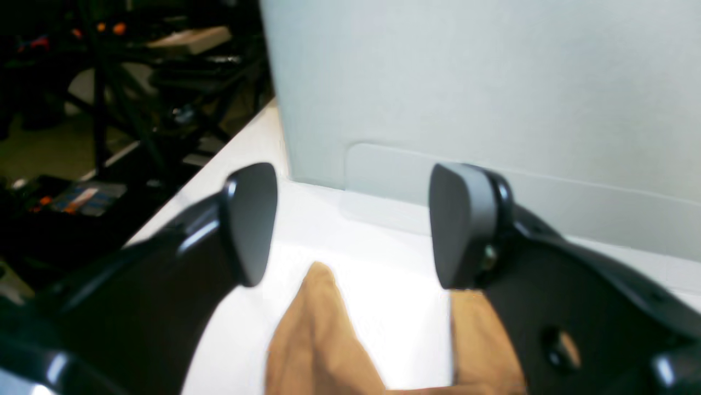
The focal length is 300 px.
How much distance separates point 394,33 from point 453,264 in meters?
0.33

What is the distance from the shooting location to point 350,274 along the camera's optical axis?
0.39 metres

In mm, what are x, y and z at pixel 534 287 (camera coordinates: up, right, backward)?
(-21, 43, -71)

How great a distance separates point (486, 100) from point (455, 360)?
0.958 feet

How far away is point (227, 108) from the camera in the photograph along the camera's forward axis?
0.65 meters

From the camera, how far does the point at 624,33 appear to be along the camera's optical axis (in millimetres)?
281

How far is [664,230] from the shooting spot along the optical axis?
38.9 centimetres

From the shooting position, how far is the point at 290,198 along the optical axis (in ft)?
1.64

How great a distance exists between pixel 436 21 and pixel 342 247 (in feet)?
0.97

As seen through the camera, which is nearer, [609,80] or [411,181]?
[609,80]

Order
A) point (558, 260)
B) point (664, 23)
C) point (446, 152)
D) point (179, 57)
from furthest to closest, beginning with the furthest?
point (179, 57) > point (446, 152) > point (664, 23) > point (558, 260)

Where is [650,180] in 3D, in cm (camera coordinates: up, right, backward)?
(2.4, 35.7, -35.5)

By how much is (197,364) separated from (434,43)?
0.43 metres

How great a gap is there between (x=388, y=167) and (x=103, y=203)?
78.5cm

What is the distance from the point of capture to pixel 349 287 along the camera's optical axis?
1.218ft

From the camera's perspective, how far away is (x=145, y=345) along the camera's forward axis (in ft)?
0.20

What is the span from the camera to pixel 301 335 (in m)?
0.32

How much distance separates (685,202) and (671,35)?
0.693 ft

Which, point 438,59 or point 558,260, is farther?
point 438,59

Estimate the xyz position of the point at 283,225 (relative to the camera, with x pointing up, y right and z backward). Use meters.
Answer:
(-0.037, -0.111, -0.453)

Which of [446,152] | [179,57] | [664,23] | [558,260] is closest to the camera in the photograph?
[558,260]

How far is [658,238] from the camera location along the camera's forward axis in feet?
1.31

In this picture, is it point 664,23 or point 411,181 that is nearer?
point 664,23
